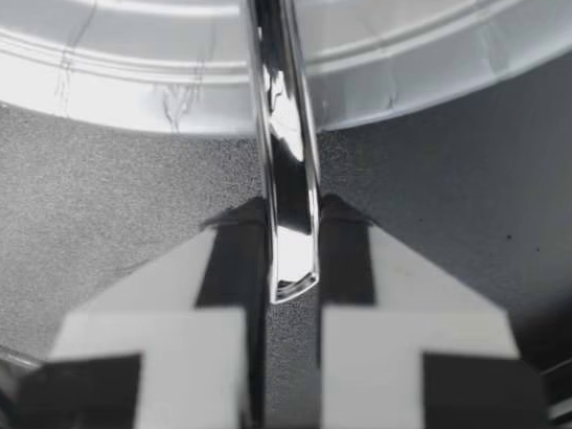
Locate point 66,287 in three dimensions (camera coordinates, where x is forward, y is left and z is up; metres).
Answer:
(0.226, 0.075, -0.025)

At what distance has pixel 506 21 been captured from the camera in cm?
14.3

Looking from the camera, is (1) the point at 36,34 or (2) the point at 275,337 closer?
(1) the point at 36,34

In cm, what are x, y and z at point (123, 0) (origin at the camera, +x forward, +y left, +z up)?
(14.7, 3.6, 4.7)

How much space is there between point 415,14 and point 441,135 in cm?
3.7

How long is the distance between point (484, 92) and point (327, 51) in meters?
0.040

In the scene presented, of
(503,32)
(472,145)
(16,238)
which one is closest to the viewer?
(503,32)

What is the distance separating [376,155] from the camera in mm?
176

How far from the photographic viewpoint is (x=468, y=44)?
0.147 meters

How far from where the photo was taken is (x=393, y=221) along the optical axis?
7.56 inches

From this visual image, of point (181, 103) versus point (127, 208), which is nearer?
point (181, 103)

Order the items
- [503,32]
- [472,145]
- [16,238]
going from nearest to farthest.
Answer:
[503,32]
[472,145]
[16,238]

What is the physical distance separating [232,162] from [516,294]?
100mm

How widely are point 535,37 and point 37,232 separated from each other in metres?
0.153

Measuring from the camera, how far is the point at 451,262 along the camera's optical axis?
0.662 feet

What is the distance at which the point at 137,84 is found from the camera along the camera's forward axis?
157mm

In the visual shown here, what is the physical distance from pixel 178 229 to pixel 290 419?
0.381ft

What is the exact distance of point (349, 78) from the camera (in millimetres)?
154

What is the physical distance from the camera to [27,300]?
23.3 cm

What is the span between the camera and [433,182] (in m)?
0.181

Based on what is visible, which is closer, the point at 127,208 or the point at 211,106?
the point at 211,106

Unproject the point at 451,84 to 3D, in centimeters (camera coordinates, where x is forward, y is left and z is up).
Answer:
(15.3, -3.8, 3.0)

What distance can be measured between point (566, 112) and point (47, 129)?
0.133 meters
